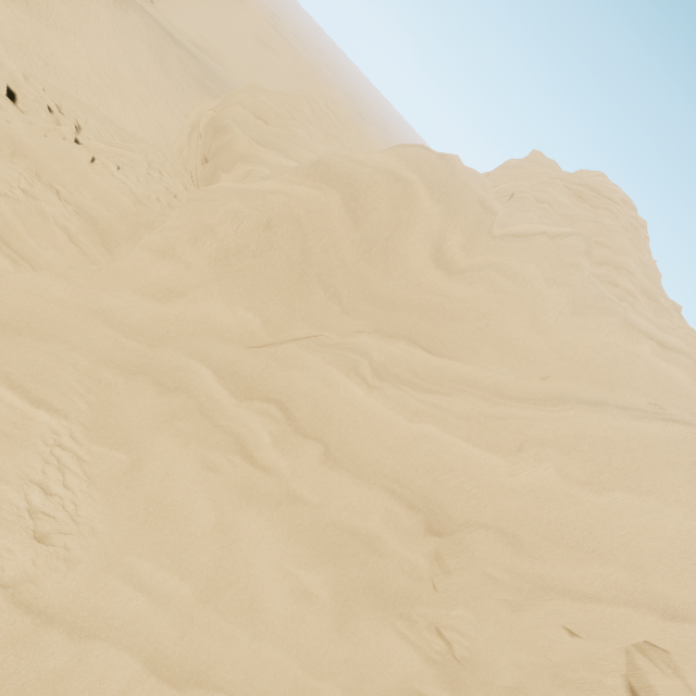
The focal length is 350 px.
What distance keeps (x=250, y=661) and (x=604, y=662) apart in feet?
23.8

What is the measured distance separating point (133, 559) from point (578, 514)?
7.85 m

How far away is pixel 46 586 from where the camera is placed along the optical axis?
16.4 feet

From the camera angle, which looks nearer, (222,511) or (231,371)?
(222,511)

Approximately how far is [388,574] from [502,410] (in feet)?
13.1

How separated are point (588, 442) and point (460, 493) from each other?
264cm

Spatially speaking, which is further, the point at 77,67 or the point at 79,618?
the point at 77,67

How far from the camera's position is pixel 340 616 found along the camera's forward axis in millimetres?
6477

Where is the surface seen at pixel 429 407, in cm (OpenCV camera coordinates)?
(170, 124, 728)

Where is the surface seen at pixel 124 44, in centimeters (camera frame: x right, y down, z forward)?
(-2613, -3554, 4069)

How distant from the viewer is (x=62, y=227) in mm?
12242

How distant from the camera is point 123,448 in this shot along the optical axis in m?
6.18

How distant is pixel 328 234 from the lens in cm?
758

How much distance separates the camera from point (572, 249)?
26.0 ft

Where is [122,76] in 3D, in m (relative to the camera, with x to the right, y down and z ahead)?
(-24.99, -30.04, 38.53)

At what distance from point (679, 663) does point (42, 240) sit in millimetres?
19948

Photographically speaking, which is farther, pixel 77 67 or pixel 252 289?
pixel 77 67

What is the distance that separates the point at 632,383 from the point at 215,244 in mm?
9599

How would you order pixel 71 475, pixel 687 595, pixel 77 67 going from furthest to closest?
1. pixel 77 67
2. pixel 687 595
3. pixel 71 475

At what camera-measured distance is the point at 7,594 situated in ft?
15.4

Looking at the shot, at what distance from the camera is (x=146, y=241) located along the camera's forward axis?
767 cm

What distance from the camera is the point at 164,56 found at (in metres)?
46.1

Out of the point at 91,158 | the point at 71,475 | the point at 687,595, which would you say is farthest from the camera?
the point at 91,158
